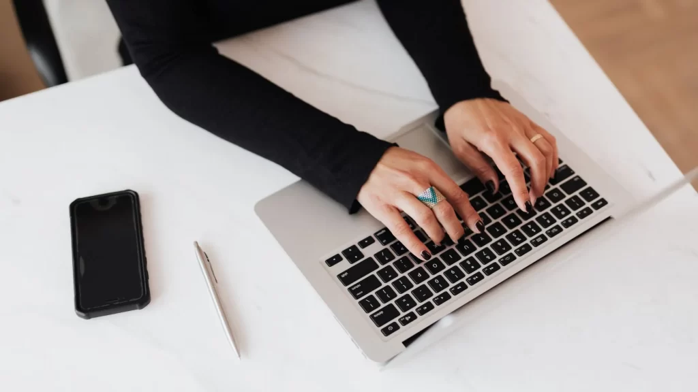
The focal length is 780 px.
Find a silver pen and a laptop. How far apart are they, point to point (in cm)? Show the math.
Silver pen: at (213, 294), depth ≈ 76.1 cm
Laptop: at (456, 269), depth ≈ 78.3 cm
Offset across the image ≈ 23.9 cm
Depth offset = 78.3 - 76.1 = 2.2 cm
Distance = √(offset across the image² + depth offset²) = √(23.9² + 2.2²) = 24.0 cm
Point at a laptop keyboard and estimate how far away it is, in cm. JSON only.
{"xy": [462, 260], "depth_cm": 79.0}
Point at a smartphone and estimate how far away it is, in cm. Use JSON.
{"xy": [109, 254], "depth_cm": 77.5}
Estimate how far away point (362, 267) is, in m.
0.779
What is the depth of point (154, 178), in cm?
83.3
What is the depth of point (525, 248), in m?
0.800
